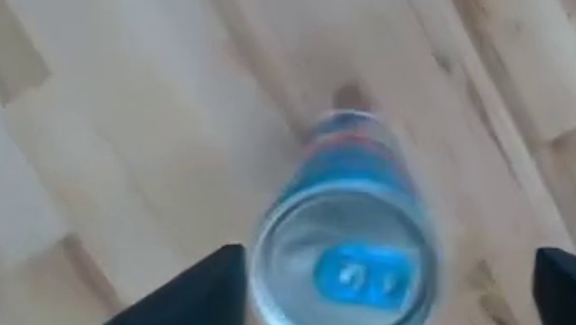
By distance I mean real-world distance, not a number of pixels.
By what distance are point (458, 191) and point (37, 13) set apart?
0.722 ft

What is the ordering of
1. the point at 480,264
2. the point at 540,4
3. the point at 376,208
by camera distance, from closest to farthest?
the point at 376,208, the point at 540,4, the point at 480,264

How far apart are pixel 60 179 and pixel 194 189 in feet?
0.225

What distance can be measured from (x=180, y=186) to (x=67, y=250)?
0.235ft

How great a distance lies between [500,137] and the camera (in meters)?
0.268

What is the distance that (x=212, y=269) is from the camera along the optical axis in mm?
93

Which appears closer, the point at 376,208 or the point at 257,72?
the point at 376,208

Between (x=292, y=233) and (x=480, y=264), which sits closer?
(x=292, y=233)

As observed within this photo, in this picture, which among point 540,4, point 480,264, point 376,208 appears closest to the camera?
point 376,208

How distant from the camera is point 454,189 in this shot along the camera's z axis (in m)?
0.277

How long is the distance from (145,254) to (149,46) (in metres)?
0.106

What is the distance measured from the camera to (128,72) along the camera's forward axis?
28.4 cm

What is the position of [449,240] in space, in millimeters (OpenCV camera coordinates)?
(83, 40, 282)

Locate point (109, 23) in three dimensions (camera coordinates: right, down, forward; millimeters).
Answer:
(-83, -66, 280)

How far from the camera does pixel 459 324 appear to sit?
0.291 m

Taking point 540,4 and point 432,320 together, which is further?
point 432,320

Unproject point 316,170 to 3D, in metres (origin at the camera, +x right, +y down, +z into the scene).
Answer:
(0.009, 0.002, 0.166)

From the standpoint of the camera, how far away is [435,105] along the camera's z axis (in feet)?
0.884

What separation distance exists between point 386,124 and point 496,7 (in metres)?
0.075

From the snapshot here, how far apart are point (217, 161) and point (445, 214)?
118mm

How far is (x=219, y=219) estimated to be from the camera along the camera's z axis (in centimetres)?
29.5

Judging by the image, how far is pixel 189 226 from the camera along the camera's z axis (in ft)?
0.976

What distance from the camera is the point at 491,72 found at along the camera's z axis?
26.3 centimetres
